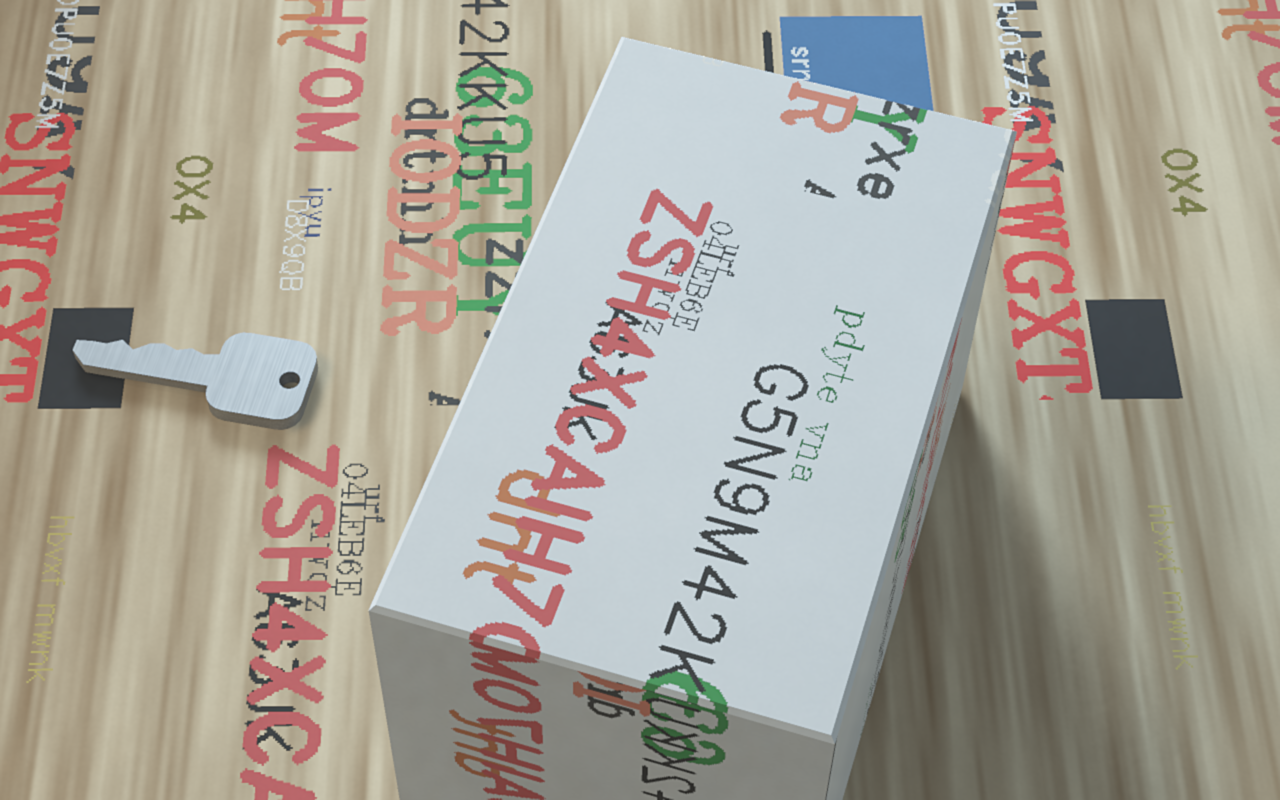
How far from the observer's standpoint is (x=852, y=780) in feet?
1.29

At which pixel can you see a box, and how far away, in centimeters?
(693, 448), 34.5 centimeters

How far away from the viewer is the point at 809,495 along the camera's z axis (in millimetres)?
340

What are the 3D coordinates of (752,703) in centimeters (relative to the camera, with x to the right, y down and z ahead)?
(1.5, 4.1, 32.1)

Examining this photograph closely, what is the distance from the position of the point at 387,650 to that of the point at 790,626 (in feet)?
0.19

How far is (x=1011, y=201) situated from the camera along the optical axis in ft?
1.53

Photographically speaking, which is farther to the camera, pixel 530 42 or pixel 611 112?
pixel 530 42

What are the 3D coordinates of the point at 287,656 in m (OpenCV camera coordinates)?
(-0.061, 0.044, 0.407)

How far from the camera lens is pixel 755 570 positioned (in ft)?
1.09

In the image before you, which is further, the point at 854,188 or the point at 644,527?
the point at 854,188

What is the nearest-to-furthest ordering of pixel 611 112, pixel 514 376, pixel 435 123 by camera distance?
pixel 514 376, pixel 611 112, pixel 435 123

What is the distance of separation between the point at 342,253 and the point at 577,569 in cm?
14.5

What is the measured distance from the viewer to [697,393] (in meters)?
0.35

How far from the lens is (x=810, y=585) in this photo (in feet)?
1.09

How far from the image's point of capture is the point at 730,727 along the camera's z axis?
0.32 meters

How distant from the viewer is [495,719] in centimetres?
34.4

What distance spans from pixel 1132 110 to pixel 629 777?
8.10 inches

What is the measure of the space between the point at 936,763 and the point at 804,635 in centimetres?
8.0
